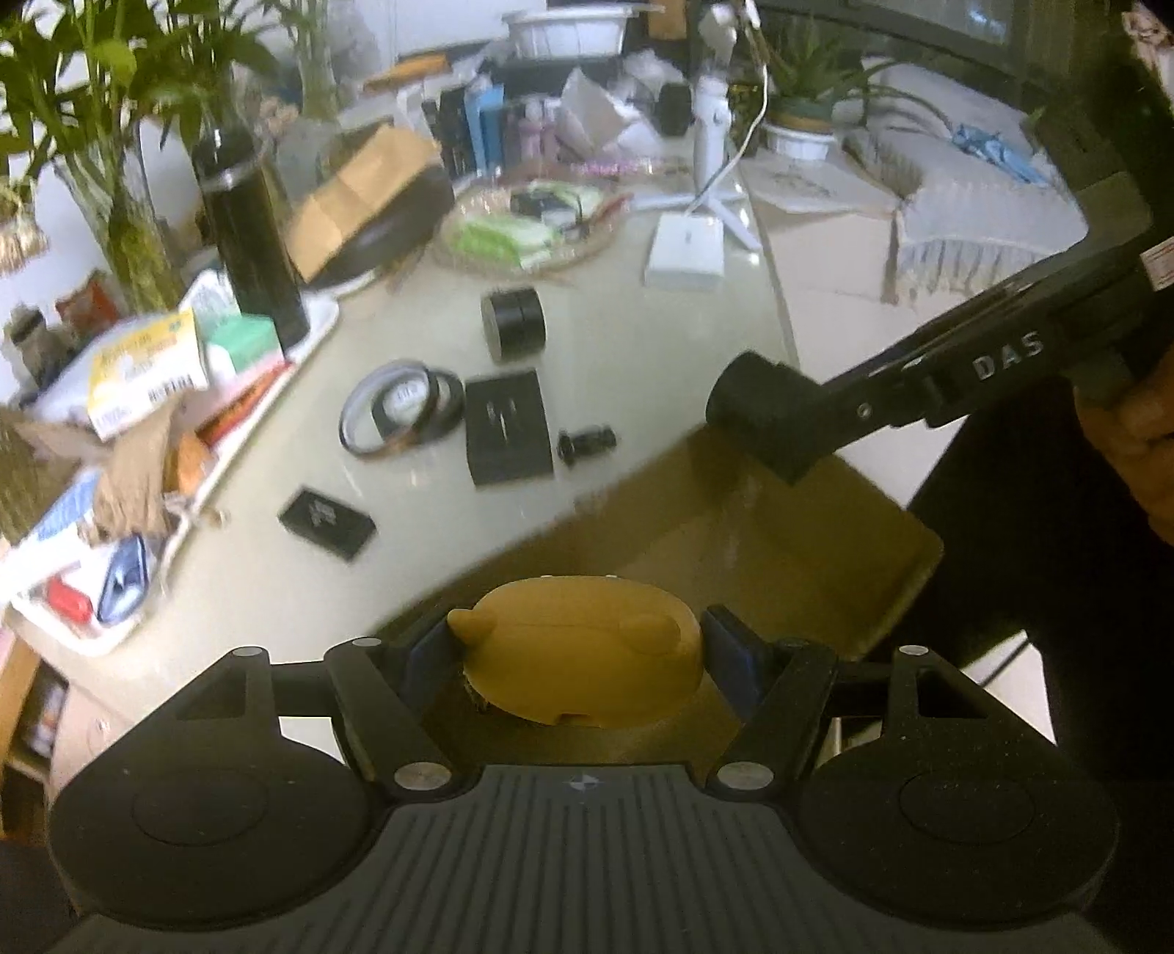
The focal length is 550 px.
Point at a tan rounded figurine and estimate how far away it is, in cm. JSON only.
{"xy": [580, 654], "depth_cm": 12.7}
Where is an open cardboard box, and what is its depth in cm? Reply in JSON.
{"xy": [771, 544], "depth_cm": 30.8}
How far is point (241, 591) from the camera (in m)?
0.310
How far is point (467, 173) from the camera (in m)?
0.773
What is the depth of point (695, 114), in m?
0.544
